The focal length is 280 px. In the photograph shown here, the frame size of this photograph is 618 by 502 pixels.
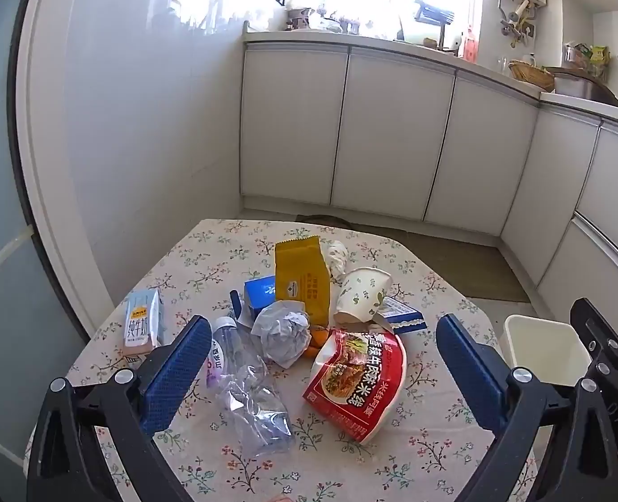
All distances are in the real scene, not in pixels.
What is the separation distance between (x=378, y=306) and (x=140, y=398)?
0.33 meters

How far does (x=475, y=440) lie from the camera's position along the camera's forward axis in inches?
8.85

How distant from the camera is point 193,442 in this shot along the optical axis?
0.22 m

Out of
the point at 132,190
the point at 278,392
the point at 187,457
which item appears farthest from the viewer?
the point at 132,190

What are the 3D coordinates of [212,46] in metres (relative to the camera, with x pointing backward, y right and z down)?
(-0.643, -0.310, -0.625)

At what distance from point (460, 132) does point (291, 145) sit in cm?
66.5

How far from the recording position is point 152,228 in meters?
0.62

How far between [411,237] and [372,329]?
2.885ft

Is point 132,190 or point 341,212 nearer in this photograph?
point 132,190

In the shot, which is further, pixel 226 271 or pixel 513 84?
pixel 513 84

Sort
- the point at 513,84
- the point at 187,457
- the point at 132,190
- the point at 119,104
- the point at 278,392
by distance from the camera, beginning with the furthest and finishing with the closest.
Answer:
the point at 513,84 → the point at 132,190 → the point at 119,104 → the point at 278,392 → the point at 187,457

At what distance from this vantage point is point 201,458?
8.23 inches

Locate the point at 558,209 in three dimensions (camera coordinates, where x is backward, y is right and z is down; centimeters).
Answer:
(-64.6, 84.9, -13.5)

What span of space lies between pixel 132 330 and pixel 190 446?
0.16 metres

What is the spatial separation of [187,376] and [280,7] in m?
1.57

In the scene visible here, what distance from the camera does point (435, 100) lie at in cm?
82.4

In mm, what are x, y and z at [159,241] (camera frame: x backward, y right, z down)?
(-665, -403, -22)

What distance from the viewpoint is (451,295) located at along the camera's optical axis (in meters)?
0.46

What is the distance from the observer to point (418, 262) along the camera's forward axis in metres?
0.53

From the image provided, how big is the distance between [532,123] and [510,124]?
0.12 metres

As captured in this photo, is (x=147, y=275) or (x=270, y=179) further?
(x=270, y=179)

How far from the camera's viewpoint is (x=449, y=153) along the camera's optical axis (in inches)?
36.19

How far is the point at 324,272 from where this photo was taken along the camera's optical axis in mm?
357
